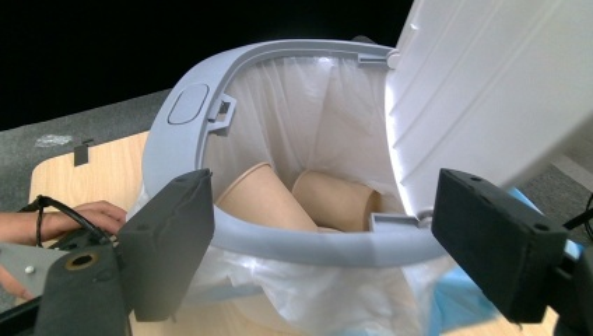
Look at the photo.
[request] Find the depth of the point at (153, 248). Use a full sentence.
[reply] The point at (153, 248) appears at a camera distance of 2.6 inches.
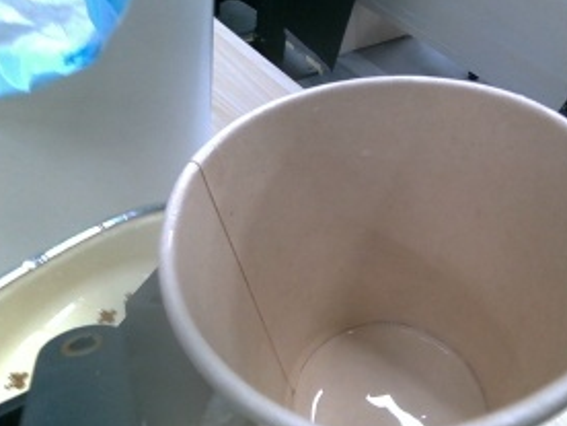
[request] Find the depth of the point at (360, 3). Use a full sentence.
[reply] The point at (360, 3) appears at a camera distance of 70.8 inches.
